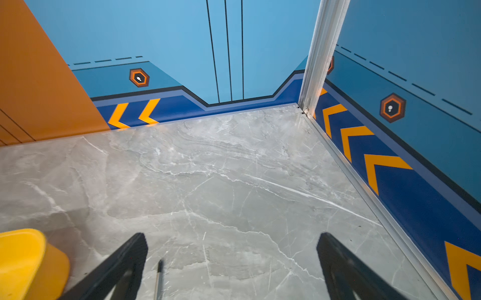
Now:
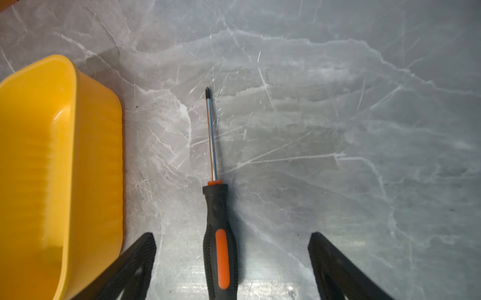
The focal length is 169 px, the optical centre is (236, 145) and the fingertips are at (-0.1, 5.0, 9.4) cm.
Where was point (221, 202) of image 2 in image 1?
out of view
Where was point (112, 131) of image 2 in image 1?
out of view
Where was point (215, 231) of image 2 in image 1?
out of view
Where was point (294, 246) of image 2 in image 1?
out of view
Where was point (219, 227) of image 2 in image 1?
out of view
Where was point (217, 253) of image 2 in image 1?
out of view
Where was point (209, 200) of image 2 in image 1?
out of view
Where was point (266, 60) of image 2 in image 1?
[209, 239]
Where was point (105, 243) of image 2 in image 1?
out of view
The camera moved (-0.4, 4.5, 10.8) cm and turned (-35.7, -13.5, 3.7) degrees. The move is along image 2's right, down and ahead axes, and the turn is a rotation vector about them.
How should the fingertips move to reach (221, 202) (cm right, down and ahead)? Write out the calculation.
Same point in image 1: out of view, so can't triangulate
Estimated depth: about 15.6 cm
Right of the camera: about -1.3 cm
Down from the camera: about 4.9 cm
From the fingertips = (right, down, depth) - fingertips = (-1.3, 4.9, 15.6) - (-0.1, 5.0, 9.4) = (-1.2, -0.1, 6.2) cm
Would the fingertips close on that exact spot? no
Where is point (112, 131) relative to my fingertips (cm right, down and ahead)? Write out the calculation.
Same point in image 1: out of view, so can't triangulate
Estimated depth: about 20.3 cm
Right of the camera = (x - centre x) * depth / focal length = (112 - 236) * 20.3 / 169 = -14.9 cm
Down from the camera = (y - centre y) * depth / focal length = (131 - 145) * 20.3 / 169 = -1.7 cm
From the fingertips = (right, down, depth) - fingertips = (-14.9, -1.7, 20.3) - (-0.1, 5.0, 9.4) = (-14.8, -6.7, 10.9) cm
Would the fingertips close on that exact spot? no
